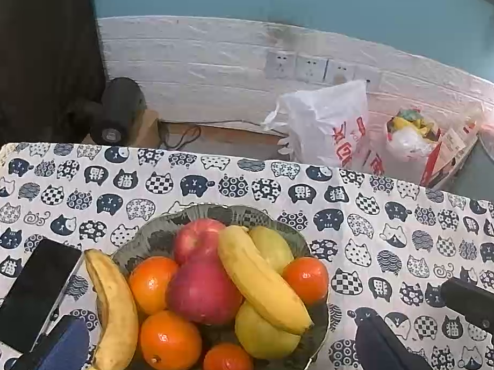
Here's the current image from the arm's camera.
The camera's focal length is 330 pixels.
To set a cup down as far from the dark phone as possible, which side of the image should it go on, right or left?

right

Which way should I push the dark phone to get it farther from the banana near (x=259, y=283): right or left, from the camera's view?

left

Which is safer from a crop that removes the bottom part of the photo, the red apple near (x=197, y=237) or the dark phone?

the red apple

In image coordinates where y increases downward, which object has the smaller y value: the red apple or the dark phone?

the red apple

